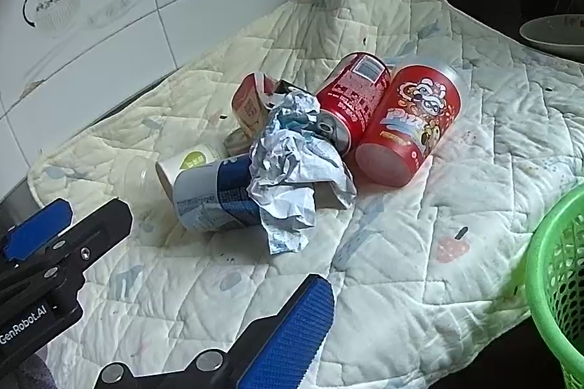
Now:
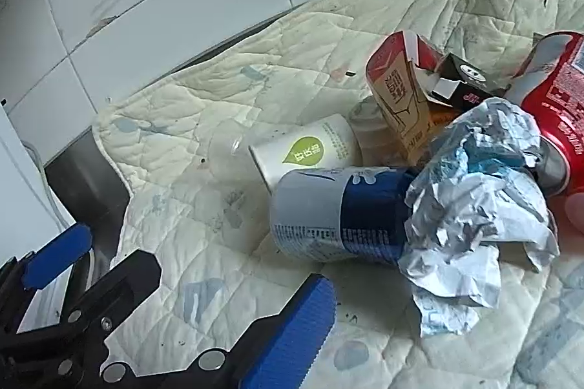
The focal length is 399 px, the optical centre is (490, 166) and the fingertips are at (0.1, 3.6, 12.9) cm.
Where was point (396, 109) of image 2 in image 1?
[250, 123]
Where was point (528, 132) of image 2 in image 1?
[312, 104]
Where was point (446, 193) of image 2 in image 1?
[268, 143]
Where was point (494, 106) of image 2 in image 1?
[294, 94]
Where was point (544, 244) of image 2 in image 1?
[345, 186]
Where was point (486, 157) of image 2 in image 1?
[289, 121]
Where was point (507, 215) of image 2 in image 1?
[312, 163]
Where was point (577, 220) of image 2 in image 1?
[370, 172]
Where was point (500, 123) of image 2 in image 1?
[296, 102]
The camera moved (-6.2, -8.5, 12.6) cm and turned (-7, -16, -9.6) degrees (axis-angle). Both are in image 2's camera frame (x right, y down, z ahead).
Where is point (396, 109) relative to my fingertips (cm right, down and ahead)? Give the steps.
In image 1: (250, 123)
Lens distortion: too large to triangulate
Estimated depth ≈ 29.0 cm
Right of the camera ≈ -7.0 cm
Down from the camera ≈ -4.2 cm
Offset = (right, down, depth) - fingertips = (-7.0, -4.2, 29.0) - (0.1, 3.6, 12.9) = (-7.1, -7.8, 16.1) cm
Between the fingers? no
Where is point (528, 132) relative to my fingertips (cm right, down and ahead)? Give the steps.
In image 1: (312, 104)
Lens distortion: too large to triangulate
Estimated depth ≈ 18.2 cm
Right of the camera = (x - centre x) × depth / focal length = (528 - 490) × 18.2 / 399 = 1.7 cm
Down from the camera = (y - centre y) × depth / focal length = (132 - 166) × 18.2 / 399 = -1.6 cm
Offset = (right, down, depth) - fingertips = (1.7, -1.6, 18.2) - (0.1, 3.6, 12.9) = (1.6, -5.2, 5.3) cm
Between the fingers? no
